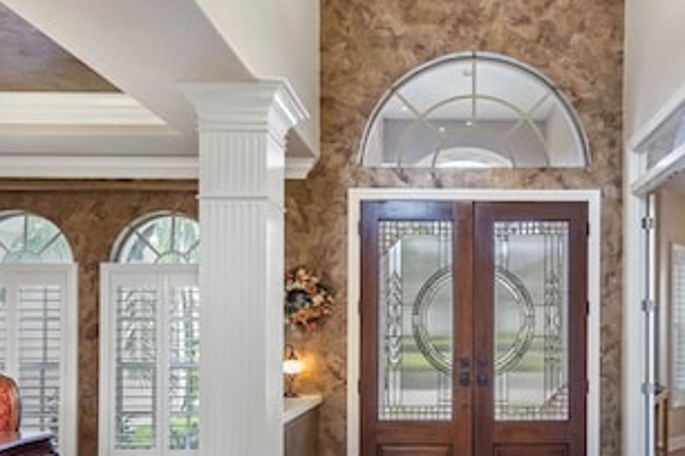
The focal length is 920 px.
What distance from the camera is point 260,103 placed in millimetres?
4899

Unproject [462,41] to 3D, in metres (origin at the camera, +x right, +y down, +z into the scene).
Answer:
(0.93, -1.45, 6.98)

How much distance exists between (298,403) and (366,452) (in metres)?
0.84

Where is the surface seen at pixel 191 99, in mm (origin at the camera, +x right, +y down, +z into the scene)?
(-785, -684, 4938)

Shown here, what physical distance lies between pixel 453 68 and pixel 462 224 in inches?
48.9

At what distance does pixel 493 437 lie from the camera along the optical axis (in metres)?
6.84

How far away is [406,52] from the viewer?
7.01 metres

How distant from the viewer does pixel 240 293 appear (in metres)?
4.99

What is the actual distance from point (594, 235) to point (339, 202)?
77.0 inches

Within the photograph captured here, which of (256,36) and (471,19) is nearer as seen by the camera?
(256,36)

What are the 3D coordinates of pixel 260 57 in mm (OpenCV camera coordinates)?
(-415, -891, 4793)

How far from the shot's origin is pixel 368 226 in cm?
699

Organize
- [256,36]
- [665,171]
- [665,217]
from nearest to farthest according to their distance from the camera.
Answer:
[256,36] < [665,171] < [665,217]

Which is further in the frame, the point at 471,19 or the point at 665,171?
the point at 471,19

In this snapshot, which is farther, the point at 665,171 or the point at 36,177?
the point at 36,177

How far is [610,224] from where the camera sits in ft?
22.3

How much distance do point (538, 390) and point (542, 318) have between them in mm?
538

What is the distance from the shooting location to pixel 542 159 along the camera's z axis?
6.97 m

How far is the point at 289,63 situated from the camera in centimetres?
579

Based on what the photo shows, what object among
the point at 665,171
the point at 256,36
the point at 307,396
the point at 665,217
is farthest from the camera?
the point at 665,217

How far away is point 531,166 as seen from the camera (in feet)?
22.7

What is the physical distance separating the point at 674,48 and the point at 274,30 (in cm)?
235

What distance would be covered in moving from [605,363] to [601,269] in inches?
27.7
